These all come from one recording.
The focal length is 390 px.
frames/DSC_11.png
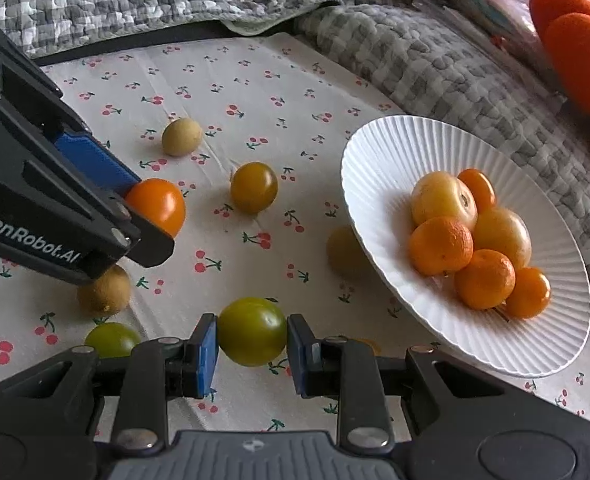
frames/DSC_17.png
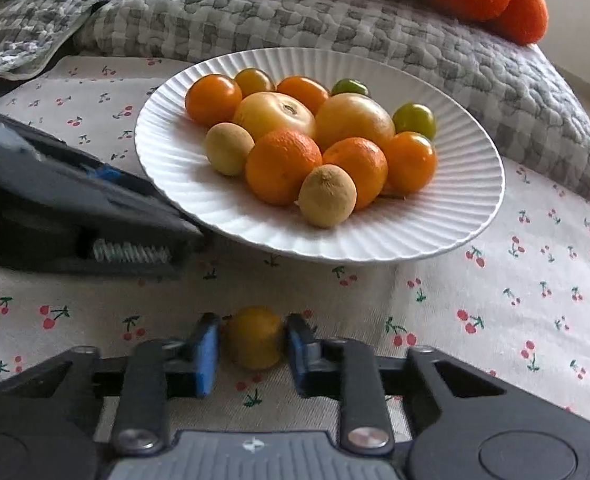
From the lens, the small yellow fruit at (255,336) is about 5.2 in away.
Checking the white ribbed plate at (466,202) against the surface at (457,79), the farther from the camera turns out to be the surface at (457,79).
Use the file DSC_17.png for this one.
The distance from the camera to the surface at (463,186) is 7.9 in.
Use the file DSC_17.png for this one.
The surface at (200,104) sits 8.3 in from the camera.
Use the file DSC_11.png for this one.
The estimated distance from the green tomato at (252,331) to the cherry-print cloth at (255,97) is 9.5 in.
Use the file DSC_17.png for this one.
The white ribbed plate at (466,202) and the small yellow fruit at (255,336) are 5.0 in apart.
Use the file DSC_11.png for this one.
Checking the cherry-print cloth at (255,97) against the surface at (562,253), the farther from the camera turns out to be the cherry-print cloth at (255,97).
